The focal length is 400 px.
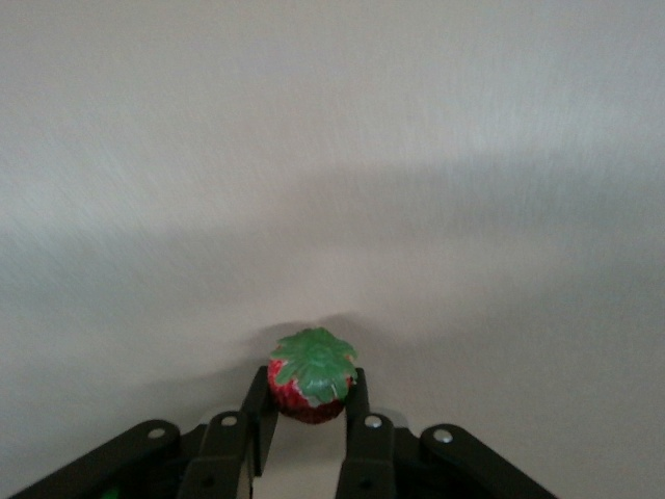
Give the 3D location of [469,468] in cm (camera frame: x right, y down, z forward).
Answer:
(3.2, 5.2, 9.6)

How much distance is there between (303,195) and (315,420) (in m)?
0.082

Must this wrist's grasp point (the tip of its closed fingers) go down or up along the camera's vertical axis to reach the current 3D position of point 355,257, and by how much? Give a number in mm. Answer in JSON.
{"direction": "up", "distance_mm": 61}

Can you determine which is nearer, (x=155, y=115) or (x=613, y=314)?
(x=155, y=115)

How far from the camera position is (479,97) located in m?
0.156

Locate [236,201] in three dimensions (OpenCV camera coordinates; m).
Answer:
(-0.038, -0.020, 0.155)

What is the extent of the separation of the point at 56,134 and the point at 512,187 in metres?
0.176

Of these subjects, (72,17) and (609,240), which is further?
(609,240)

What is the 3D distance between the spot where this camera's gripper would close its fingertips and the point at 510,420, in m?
0.087

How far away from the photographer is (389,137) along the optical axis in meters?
0.156

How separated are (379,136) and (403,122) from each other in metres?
0.011

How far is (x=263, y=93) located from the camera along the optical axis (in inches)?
5.93

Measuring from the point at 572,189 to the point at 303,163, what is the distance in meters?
0.109

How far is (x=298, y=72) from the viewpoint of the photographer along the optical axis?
151 millimetres

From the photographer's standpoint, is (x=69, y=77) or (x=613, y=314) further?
(x=613, y=314)

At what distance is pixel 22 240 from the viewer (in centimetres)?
15.2

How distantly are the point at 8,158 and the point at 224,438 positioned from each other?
0.131 m

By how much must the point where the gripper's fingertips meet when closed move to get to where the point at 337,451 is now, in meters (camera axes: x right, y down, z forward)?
(0.011, 0.022, 0.006)

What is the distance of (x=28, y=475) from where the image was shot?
163 millimetres

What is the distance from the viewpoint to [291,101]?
0.152 metres

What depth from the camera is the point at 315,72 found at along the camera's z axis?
0.151 metres

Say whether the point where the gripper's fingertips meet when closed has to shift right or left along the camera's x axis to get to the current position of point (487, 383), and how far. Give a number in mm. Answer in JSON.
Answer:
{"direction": "right", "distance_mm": 75}

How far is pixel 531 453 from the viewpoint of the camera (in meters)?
0.176

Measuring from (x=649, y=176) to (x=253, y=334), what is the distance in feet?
0.574

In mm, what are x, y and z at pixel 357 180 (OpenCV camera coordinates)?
(9, -29, 157)
